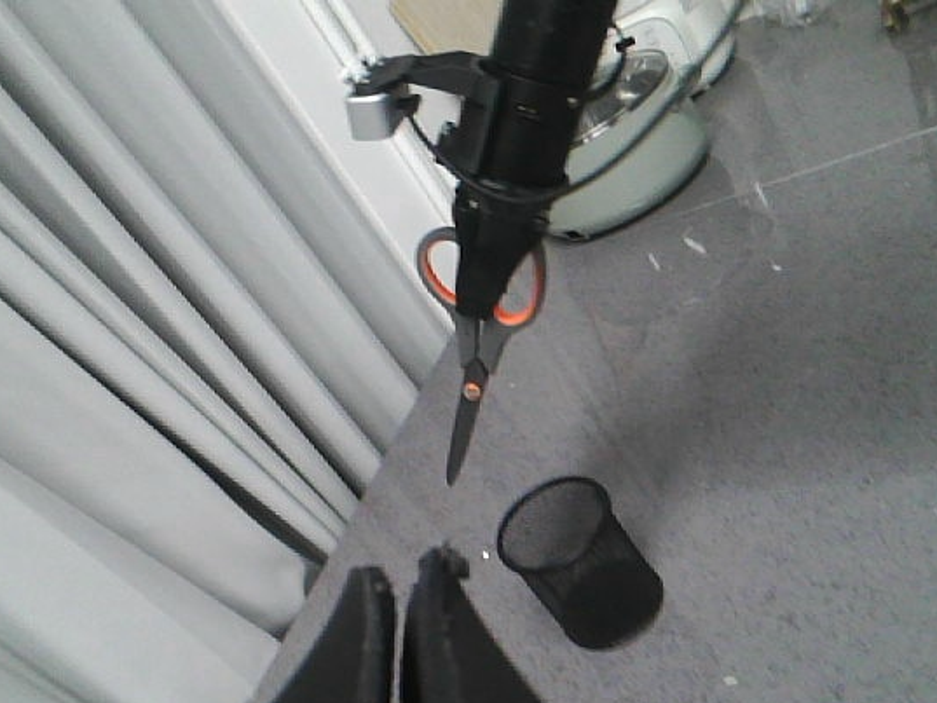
The bucket seen at 583,562 doesn't move. Which direction in the frame, up or down, does the scissors have to travel to reach it?
down
Does the bucket seen at 583,562 measure more than 5 cm in width?
Yes.
